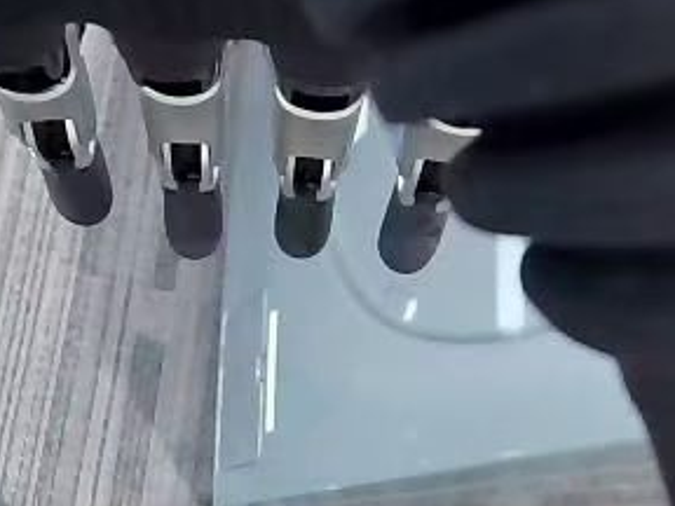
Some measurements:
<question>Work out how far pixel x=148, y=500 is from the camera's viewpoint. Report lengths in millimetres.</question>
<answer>Approximately 602 mm.</answer>
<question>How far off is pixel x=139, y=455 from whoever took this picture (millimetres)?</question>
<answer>Approximately 611 mm.</answer>
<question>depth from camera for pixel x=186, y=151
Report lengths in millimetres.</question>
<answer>Approximately 152 mm.</answer>
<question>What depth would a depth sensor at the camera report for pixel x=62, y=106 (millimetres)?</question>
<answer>Approximately 128 mm.</answer>
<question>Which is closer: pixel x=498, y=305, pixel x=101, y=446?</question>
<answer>Pixel x=498, y=305.</answer>
